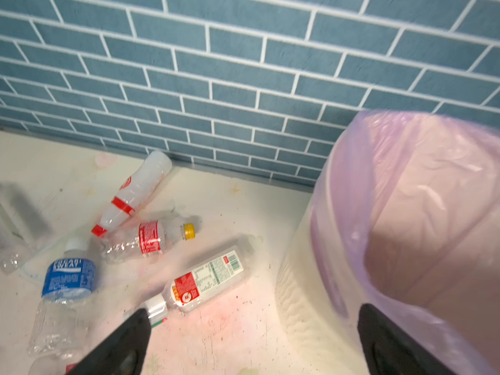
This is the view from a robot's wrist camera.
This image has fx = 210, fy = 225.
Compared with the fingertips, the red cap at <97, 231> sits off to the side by 0.303 meters left.
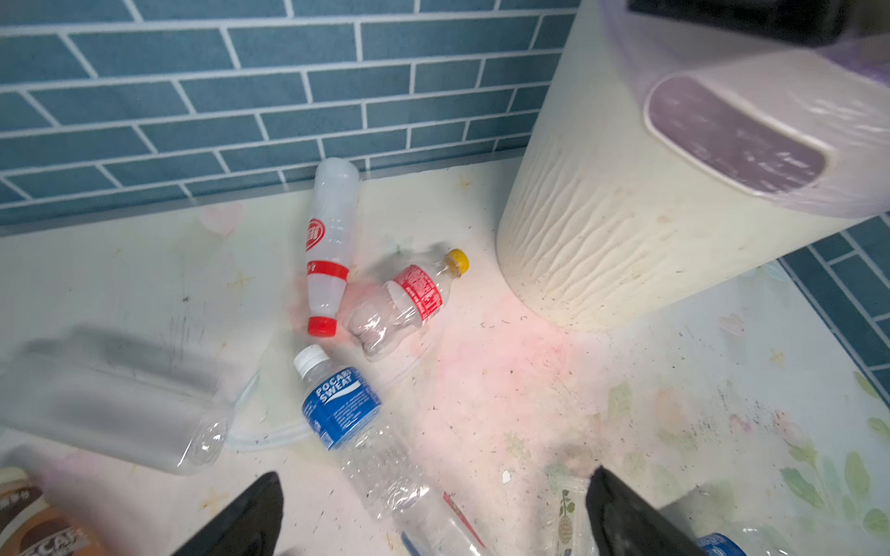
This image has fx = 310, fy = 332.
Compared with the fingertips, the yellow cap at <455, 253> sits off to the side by 0.025 meters right.
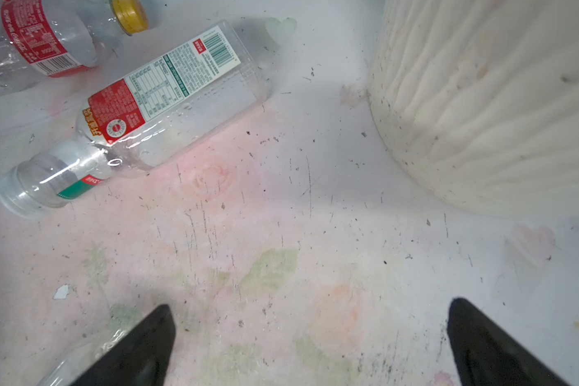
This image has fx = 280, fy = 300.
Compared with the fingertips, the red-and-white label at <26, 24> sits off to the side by 0.231 meters left.
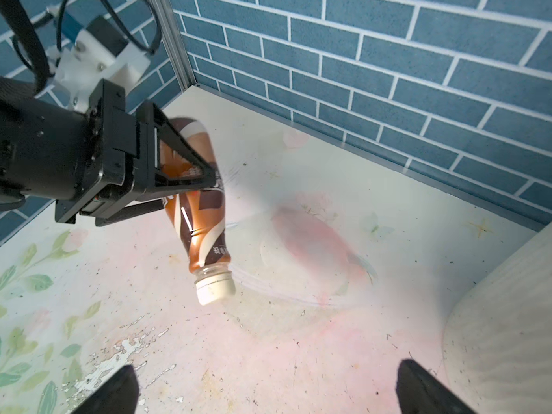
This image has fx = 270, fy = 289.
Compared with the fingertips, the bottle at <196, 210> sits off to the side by 0.062 meters left.
